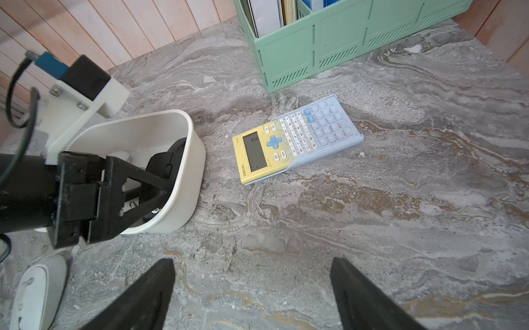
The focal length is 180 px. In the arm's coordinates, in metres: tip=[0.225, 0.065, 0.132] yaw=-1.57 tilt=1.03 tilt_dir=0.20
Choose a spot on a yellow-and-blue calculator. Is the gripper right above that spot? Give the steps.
Yellow-and-blue calculator: pixel (313, 132)
Spot straight below the gripper: (290, 275)
Offset right in the picture: about 0.047 m
Offset up in the picture: about 0.158 m
Picture right, in the arm's axes = (cos(yaw), sin(yaw)) = (cos(-1.57), sin(-1.57)) = (0.001, -1.000)
Picture up, in the arm's axes = (-sin(yaw), cos(yaw)) = (1.000, 0.001)
Move = offset right * picture right + offset up * picture up = 0.047 * (0.001, -1.000) + 0.158 * (1.000, 0.001) = (0.158, -0.047) m
Target = tip + move = (0.225, 0.065) + (0.158, -0.047) = (0.383, 0.018) m
Length of the move = sqrt(0.158^2 + (-0.047)^2) = 0.165 m
Lined up (within 0.02 m)? 0.165 >= 0.02, so no
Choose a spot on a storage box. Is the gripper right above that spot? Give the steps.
Storage box: pixel (333, 35)
Spot straight below the gripper: (290, 275)
Offset right in the picture: about 0.097 m
Offset up in the picture: about 0.288 m
Picture right, in the arm's axes = (cos(yaw), sin(yaw)) = (cos(-1.57), sin(-1.57)) = (0.001, -1.000)
Picture up, in the arm's axes = (-sin(yaw), cos(yaw)) = (1.000, 0.001)
Move = offset right * picture right + offset up * picture up = 0.097 * (0.001, -1.000) + 0.288 * (1.000, 0.001) = (0.288, -0.097) m
Target = tip + move = (0.225, 0.065) + (0.288, -0.097) = (0.513, -0.032) m
Length of the move = sqrt(0.288^2 + (-0.097)^2) = 0.304 m
Lined up (within 0.02 m)? 0.304 >= 0.02, so no
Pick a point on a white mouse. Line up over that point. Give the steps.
White mouse: pixel (41, 285)
Spot straight below the gripper: (290, 275)
Offset right in the picture: about -0.333 m
Offset up in the picture: about -0.016 m
Picture right, in the arm's axes = (cos(yaw), sin(yaw)) = (cos(-1.57), sin(-1.57)) = (0.001, -1.000)
Picture up, in the arm's axes = (-sin(yaw), cos(yaw)) = (1.000, 0.001)
Move = offset right * picture right + offset up * picture up = -0.333 * (0.001, -1.000) + (-0.016) * (1.000, 0.001) = (-0.016, 0.333) m
Target = tip + move = (0.225, 0.065) + (-0.016, 0.333) = (0.209, 0.398) m
Length of the move = sqrt((-0.016)^2 + 0.333^2) = 0.333 m
Lined up before the move (within 0.02 m)? 0.333 >= 0.02, so no
